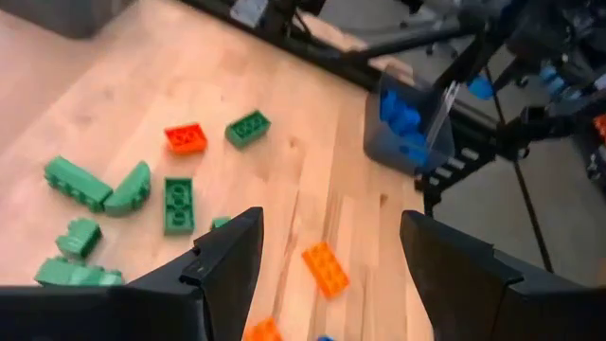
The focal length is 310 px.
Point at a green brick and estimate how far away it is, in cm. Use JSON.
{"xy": [249, 128], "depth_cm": 45.5}
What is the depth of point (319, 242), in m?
0.425
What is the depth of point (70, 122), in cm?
37.1
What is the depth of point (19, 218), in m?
0.302
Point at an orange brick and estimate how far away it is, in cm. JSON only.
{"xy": [331, 278], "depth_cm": 38.2}
